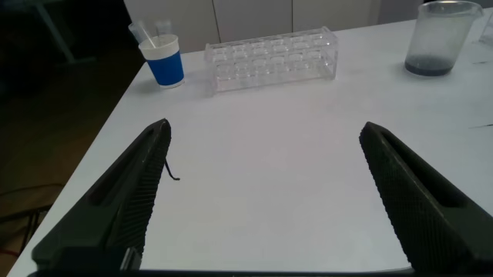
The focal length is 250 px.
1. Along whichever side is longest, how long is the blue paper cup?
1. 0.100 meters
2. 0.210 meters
1. 0.100 meters
